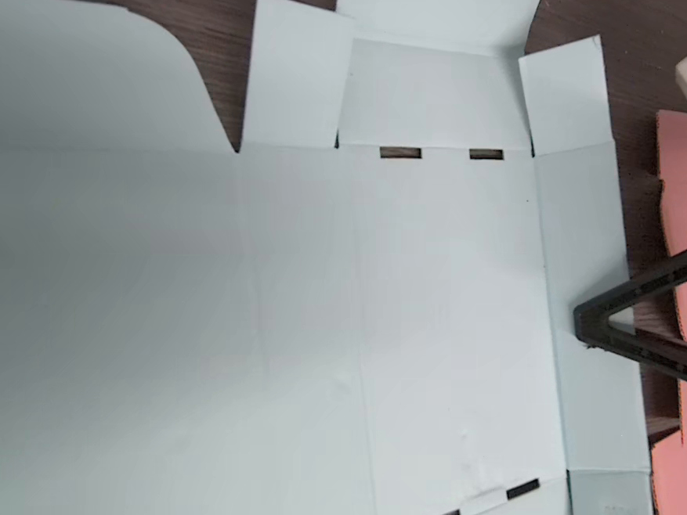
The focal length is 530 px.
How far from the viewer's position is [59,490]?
164 mm

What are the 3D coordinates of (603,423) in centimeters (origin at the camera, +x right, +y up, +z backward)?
(12.4, -7.4, -23.1)

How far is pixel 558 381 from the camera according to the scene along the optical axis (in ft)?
0.80

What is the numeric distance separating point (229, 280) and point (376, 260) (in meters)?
0.06

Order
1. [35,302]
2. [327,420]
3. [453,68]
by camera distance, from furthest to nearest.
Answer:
[453,68] → [327,420] → [35,302]

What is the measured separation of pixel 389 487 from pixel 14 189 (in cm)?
15.7

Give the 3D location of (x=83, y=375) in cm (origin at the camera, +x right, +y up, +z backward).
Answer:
(-7.6, -3.3, -16.9)

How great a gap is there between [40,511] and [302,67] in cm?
15.4

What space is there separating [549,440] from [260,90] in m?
0.19

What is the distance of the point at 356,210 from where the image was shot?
0.21 metres

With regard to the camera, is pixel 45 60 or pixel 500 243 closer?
pixel 45 60

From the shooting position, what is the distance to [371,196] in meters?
0.21

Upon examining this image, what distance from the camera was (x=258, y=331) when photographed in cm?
19.1

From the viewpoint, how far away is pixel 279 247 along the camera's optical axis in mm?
198

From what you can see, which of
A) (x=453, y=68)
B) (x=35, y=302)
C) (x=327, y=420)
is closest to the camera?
(x=35, y=302)

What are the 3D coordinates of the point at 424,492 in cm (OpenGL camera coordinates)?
(3.5, -9.1, -21.1)

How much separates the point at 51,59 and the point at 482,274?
0.569 ft

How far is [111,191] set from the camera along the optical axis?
178mm

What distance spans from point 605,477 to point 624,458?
0.01 meters

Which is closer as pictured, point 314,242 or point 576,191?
point 314,242

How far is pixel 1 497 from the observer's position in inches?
6.25

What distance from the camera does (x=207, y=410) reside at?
0.596ft

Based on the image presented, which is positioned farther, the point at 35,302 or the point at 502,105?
the point at 502,105
